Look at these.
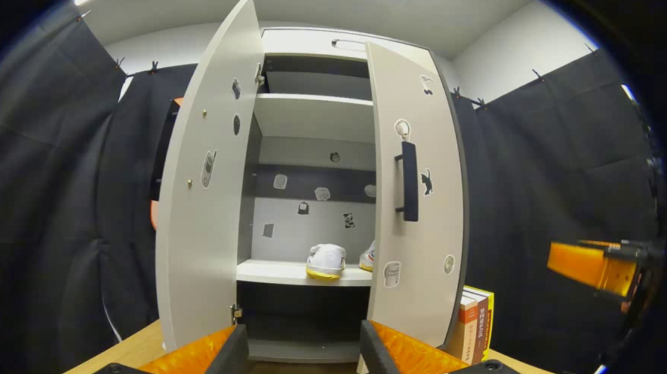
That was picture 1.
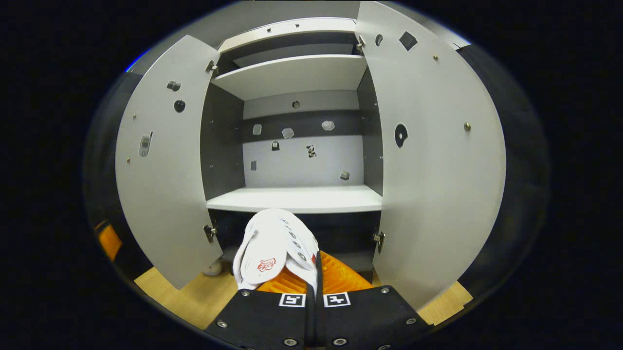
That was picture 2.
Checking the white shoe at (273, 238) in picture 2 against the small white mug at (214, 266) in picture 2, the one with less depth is the white shoe.
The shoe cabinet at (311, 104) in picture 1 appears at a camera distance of 55 cm.
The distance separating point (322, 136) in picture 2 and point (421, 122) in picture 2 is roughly 47 cm.
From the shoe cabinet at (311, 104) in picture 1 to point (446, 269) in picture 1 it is 51 cm.
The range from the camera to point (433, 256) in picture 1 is 41 cm.
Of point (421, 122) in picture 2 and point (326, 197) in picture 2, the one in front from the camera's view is point (421, 122) in picture 2.
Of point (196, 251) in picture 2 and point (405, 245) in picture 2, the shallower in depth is point (405, 245) in picture 2.
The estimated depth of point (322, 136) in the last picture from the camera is 60 cm.
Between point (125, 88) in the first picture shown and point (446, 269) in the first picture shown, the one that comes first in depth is point (446, 269) in the first picture shown.
